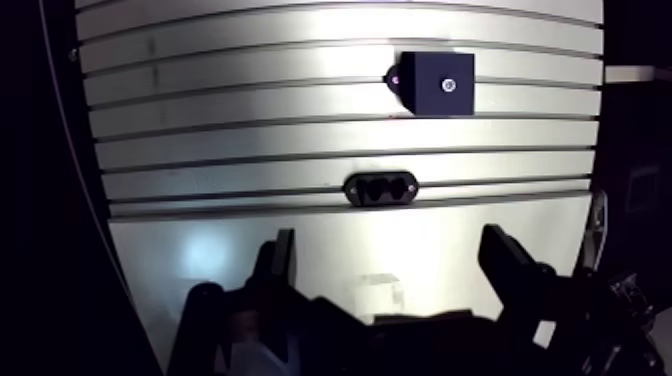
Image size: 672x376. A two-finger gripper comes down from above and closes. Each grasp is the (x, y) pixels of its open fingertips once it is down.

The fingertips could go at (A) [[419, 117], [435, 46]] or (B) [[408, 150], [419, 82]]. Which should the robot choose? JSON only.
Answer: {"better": "A", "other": "finger_hits_object"}

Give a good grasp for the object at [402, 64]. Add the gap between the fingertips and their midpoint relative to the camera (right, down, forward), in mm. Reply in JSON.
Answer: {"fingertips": [[431, 118], [432, 45]], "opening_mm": 90, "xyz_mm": [133, -131, 434]}

